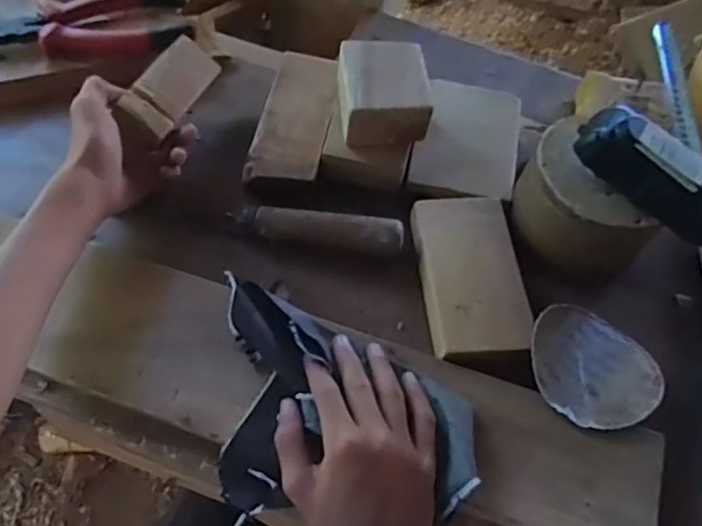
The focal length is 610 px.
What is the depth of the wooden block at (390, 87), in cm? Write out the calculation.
Opposite edges: (384, 41), (384, 147)
Real span ≈ 8.2 cm
Apparent span = 147 − 41 = 106 px
Depth = focal length × real span / apparent span = 610 × 8.2 / 106 = 47.2 cm
